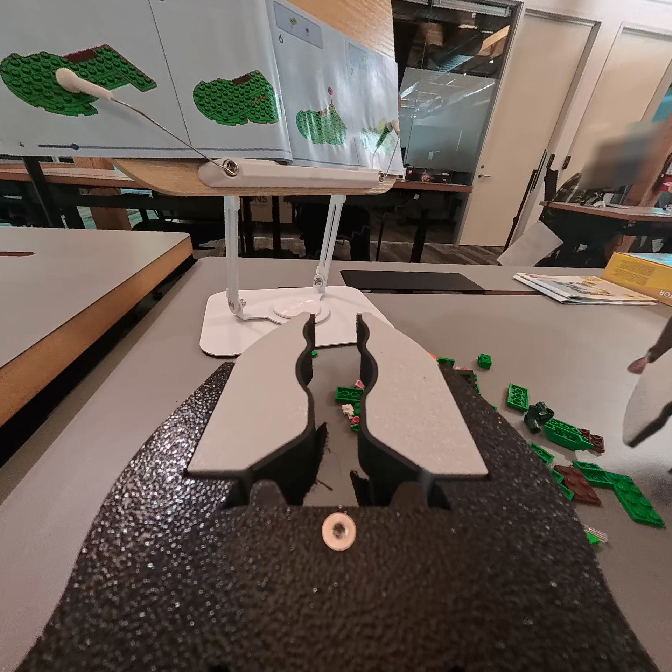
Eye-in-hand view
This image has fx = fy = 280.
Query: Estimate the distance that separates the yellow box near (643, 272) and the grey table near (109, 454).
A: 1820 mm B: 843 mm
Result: B: 843 mm
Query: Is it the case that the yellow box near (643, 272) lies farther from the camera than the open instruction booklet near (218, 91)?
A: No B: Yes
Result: B: Yes
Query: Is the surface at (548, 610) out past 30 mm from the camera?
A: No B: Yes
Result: B: Yes
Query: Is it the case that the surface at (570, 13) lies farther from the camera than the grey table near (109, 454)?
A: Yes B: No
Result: A: Yes
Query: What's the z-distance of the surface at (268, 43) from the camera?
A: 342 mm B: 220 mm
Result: B: 220 mm
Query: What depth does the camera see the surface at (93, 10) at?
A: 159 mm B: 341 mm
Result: A: 159 mm
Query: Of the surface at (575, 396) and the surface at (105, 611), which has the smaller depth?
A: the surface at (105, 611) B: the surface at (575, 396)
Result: A: the surface at (105, 611)
